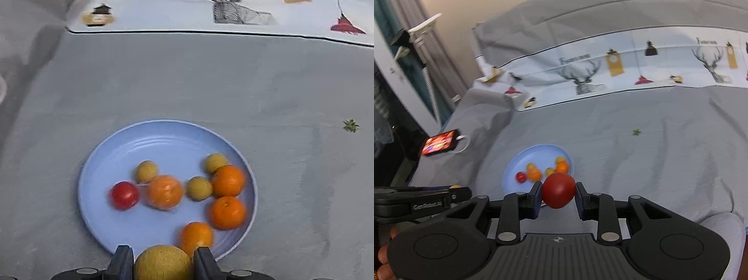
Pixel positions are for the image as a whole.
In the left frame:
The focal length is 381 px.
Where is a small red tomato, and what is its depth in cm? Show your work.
Pixel: (124, 196)
Endpoints: (111, 204), (137, 187)
Size in the image = √((137 - 111)² + (204 - 187)²) = 31 px
True size ≈ 3.4 cm
Distance = focal length × true size / size in the image = 381 × 3.4 / 31 = 41.8 cm
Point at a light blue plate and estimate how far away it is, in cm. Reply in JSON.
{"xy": [125, 149], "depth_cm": 46.5}
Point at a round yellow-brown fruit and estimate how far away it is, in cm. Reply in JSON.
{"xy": [163, 277], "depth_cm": 12.7}
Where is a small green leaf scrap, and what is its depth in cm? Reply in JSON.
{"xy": [350, 126], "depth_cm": 51.5}
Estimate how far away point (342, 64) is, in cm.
59.8
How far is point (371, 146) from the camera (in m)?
0.494
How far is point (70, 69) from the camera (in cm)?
55.8
